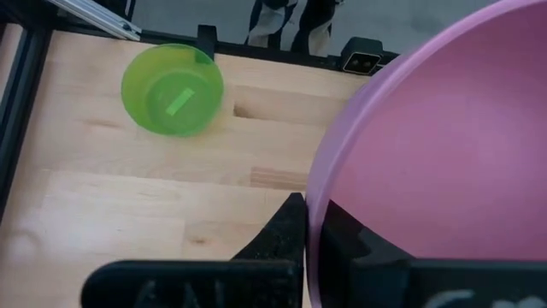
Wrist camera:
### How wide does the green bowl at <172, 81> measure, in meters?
0.119 meters

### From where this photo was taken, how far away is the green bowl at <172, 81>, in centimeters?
37.6 centimeters

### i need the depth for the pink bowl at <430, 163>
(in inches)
5.2 inches

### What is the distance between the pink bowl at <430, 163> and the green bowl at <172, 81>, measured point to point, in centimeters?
34.1 centimeters

